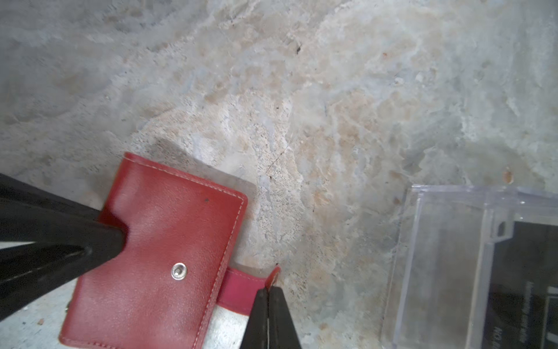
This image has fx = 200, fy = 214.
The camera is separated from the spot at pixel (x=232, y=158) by fourteen centimetres.
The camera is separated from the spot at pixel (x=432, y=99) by fifteen centimetres.
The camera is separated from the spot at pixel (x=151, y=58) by fourteen centimetres.
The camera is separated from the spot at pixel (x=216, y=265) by twelve centimetres.
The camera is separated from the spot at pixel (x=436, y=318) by thirteen centimetres.
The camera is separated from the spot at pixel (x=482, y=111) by fifteen centimetres.
